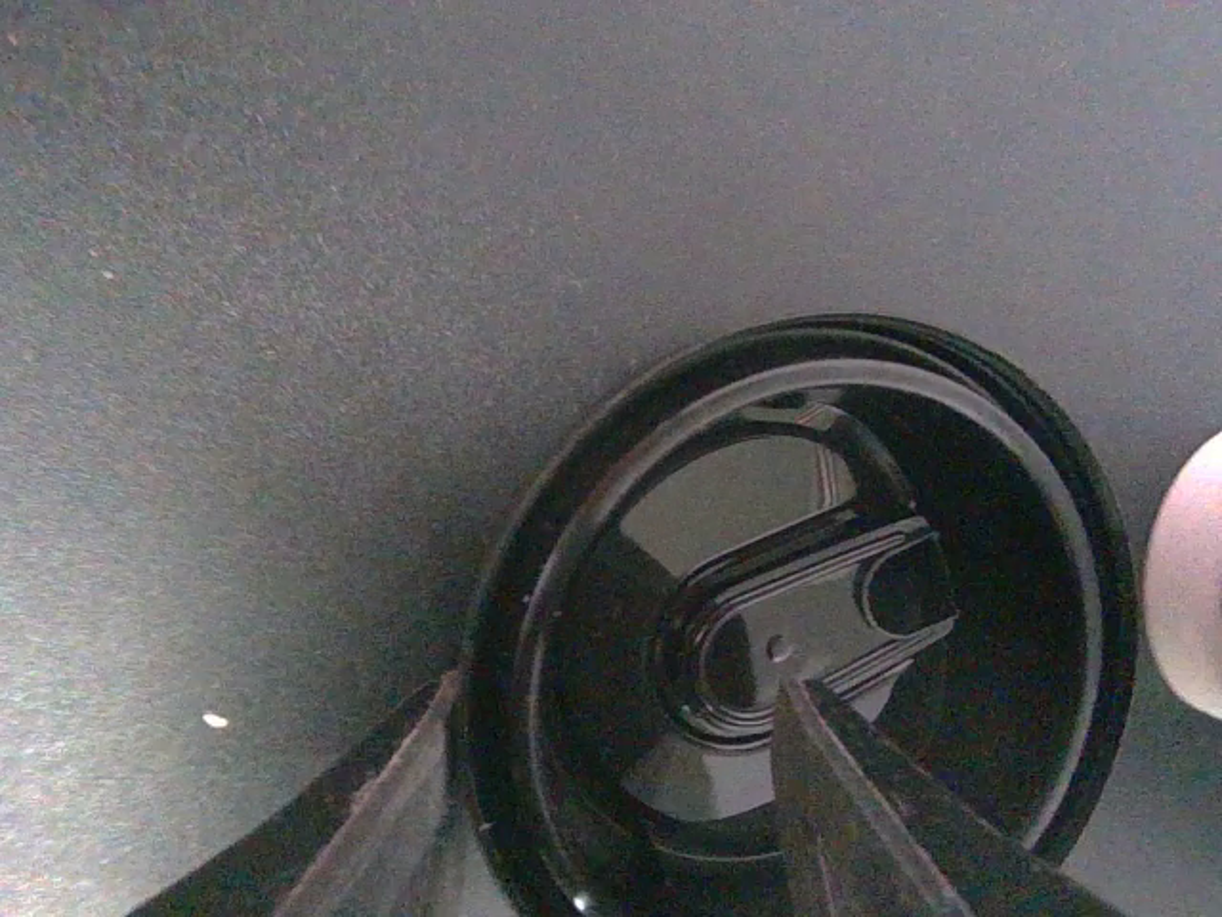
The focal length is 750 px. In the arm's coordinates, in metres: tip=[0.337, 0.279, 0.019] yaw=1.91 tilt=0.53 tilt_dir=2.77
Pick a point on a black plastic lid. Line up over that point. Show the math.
Black plastic lid: pixel (802, 612)
Where the gripper would land: (612, 708)
Error right in the image ~ 0.029 m
Error up in the image ~ 0.011 m
Image right, in the arm's axes = (cos(yaw), sin(yaw)) = (cos(1.91), sin(1.91)) = (-0.333, 0.943)
Image up, in the arm's axes = (-sin(yaw), cos(yaw)) = (-0.943, -0.333)
Move = error right * image right + error up * image up = 0.029 * (-0.333, 0.943) + 0.011 * (-0.943, -0.333) = (-0.020, 0.024) m
Target = tip + move = (0.337, 0.279) + (-0.020, 0.024) = (0.317, 0.303) m
Length of the move = sqrt((-0.020)**2 + 0.024**2) = 0.031 m
Lined up to begin with (within 0.02 m)? 0.031 >= 0.02, so no
